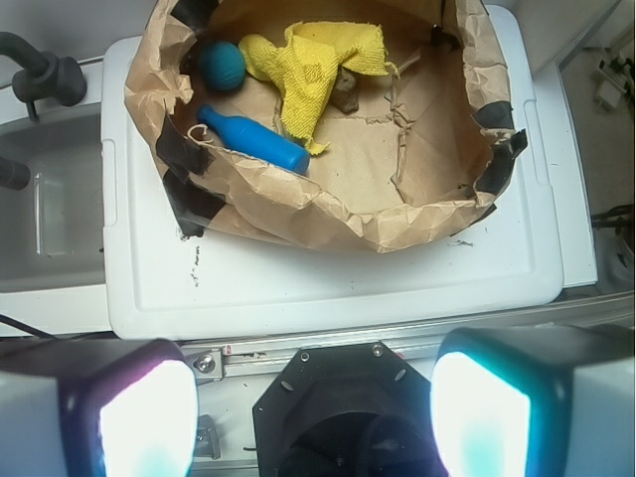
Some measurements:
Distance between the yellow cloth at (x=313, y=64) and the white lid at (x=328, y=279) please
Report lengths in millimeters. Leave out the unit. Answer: 179
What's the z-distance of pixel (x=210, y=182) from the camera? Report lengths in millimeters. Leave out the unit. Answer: 201
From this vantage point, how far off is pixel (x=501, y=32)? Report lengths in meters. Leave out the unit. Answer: 0.299
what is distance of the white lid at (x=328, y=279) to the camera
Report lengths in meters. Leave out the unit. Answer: 0.287
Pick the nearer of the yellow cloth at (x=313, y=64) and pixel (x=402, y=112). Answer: yellow cloth at (x=313, y=64)
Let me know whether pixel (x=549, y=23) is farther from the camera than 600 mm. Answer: No.
